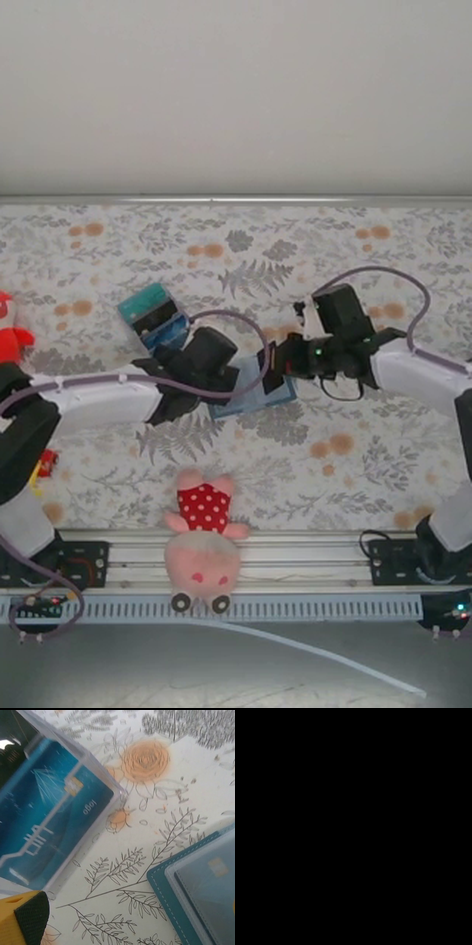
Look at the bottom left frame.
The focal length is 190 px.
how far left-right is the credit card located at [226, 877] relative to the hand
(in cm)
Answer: 5.5 cm to the right
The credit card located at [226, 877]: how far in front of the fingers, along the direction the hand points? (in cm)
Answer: Around 2.7 cm
